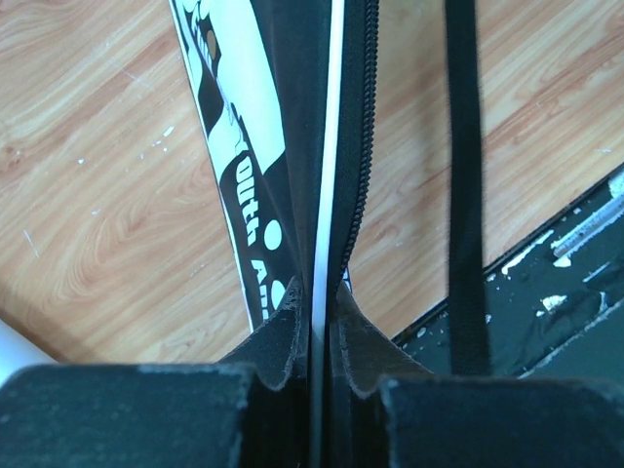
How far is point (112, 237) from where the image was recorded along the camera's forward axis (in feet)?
1.008

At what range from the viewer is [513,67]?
279 millimetres

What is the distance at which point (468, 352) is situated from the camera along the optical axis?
0.891 ft

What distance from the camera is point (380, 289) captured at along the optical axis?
0.281m

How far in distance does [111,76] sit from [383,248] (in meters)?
0.235

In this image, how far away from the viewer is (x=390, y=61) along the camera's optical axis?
0.289 meters

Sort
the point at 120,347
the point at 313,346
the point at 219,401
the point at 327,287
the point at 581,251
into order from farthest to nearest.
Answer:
the point at 120,347 > the point at 581,251 > the point at 327,287 > the point at 313,346 > the point at 219,401

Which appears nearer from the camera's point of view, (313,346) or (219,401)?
(219,401)

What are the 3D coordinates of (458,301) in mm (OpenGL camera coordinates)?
(97, -45, -275)

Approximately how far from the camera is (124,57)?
31.4 cm

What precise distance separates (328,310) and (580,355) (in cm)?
23.3

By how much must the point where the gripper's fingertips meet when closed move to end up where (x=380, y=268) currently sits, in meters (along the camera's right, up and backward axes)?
(0.043, -0.004, -0.133)

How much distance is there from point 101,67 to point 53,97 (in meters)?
0.043

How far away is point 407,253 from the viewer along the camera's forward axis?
11.05 inches

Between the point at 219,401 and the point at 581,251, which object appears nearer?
the point at 219,401

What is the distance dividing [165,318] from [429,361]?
18.4cm

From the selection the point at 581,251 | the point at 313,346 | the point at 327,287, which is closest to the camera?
the point at 313,346

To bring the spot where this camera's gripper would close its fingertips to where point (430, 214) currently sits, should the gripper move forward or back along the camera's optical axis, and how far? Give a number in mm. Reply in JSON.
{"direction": "forward", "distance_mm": 131}

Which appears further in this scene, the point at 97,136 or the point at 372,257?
the point at 97,136

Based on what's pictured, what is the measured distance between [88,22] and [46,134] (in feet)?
0.292

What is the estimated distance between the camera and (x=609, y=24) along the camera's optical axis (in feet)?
0.894

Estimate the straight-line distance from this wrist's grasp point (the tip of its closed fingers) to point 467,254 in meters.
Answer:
0.162

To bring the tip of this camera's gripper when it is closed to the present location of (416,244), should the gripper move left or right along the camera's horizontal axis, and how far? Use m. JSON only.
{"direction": "right", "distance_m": 0.067}

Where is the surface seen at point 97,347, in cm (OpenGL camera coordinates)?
(-15.3, -8.2, -30.4)

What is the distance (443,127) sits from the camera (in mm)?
282

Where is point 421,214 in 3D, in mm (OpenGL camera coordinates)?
(74, 13, -281)

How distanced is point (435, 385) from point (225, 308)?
0.273 metres
